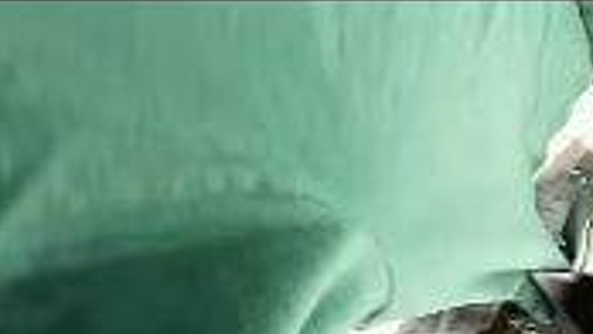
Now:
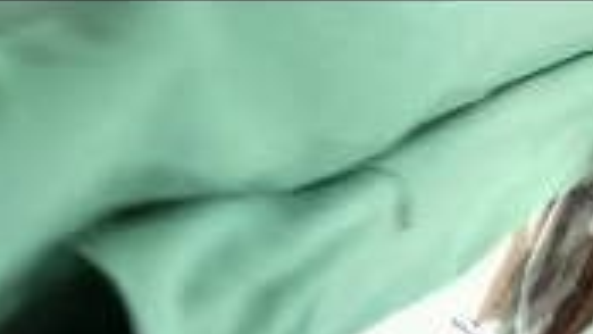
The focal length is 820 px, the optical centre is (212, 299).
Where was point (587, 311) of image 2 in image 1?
out of view
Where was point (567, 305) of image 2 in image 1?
out of view
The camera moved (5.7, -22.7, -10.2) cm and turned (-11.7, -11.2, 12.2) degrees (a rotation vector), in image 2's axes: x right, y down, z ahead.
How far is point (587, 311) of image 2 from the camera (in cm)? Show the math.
Same point in image 1: out of view, so can't triangulate
Depth by eye ≈ 91.4 cm
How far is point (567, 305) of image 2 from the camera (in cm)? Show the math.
Same point in image 1: out of view, so can't triangulate
Depth by eye ≈ 93.6 cm
